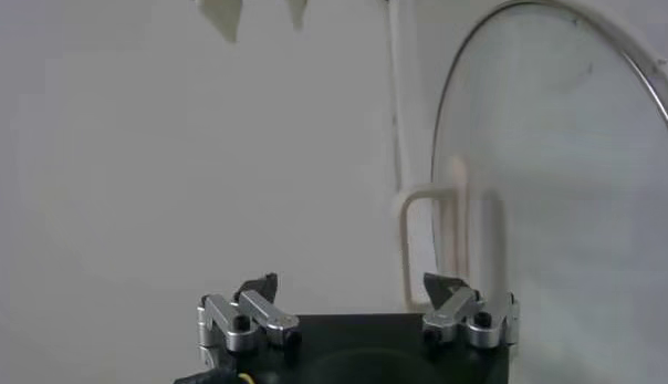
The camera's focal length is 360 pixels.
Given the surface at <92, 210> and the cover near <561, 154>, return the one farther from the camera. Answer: The surface at <92, 210>.
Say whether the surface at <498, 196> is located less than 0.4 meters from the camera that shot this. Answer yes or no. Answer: Yes.
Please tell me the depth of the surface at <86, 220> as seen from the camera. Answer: Around 0.562 meters.
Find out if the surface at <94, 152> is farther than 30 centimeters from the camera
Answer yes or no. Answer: Yes.
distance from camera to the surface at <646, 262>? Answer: Around 0.132 meters.
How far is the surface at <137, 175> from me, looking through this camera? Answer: Around 0.558 meters.
